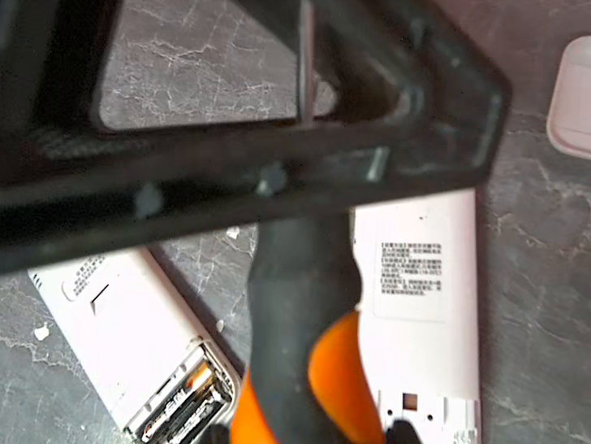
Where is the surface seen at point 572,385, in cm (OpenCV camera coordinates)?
(11.2, 6.0, 23.1)

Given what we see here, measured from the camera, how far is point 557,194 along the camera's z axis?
24.7cm

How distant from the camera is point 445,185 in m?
0.077

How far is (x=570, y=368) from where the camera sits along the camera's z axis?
23.2 centimetres

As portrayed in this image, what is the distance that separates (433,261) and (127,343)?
0.487 ft

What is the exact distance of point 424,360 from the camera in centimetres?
23.1

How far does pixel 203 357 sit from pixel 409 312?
0.317ft

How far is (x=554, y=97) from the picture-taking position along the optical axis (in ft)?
0.826

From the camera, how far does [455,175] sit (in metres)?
0.077

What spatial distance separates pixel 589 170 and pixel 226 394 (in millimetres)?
189

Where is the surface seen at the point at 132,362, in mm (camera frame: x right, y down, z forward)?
(-77, 60, 269)

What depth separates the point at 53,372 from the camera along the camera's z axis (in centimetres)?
29.7

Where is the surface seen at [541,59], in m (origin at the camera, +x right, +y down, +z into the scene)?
(0.121, -0.075, 0.262)

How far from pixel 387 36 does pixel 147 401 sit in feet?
0.763

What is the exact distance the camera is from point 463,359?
0.227 meters

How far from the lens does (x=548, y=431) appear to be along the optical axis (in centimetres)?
22.9
